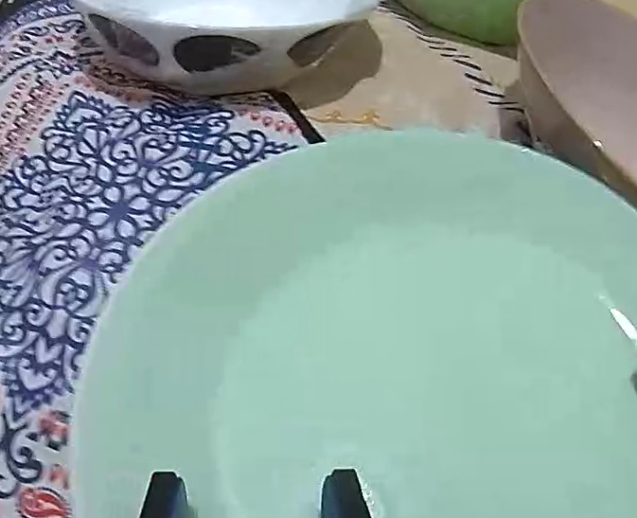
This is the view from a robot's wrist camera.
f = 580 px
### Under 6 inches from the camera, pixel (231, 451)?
yes

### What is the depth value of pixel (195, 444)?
127 millimetres

